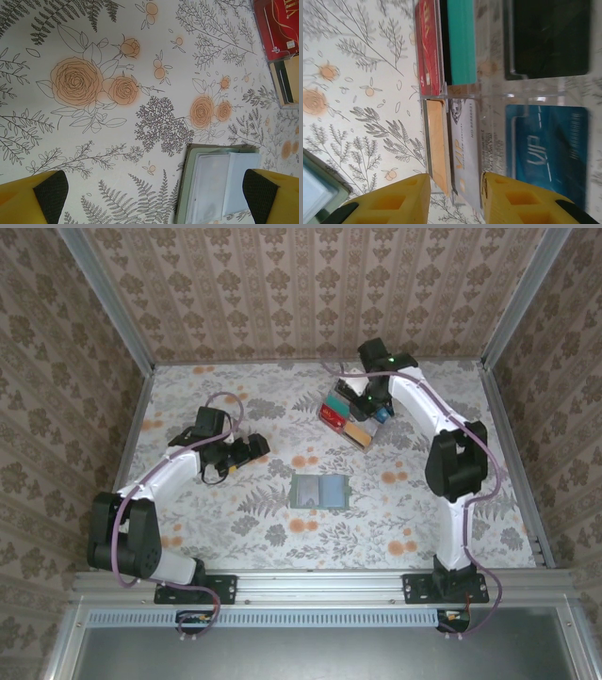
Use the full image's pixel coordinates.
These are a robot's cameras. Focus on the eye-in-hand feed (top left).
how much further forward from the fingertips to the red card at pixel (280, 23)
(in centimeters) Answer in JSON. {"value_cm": 20.1}
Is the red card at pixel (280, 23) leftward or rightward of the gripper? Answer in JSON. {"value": "right"}
